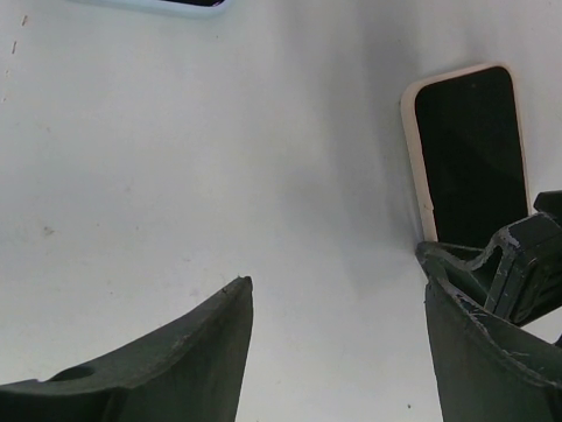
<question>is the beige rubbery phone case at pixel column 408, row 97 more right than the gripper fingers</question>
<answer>yes</answer>
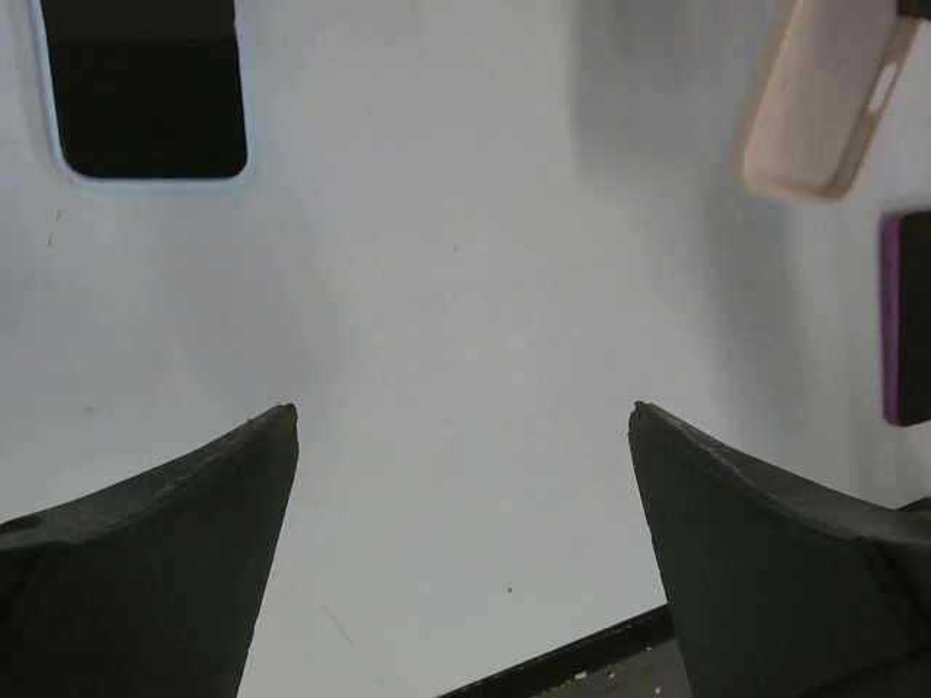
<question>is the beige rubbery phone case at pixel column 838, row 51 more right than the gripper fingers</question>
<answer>yes</answer>
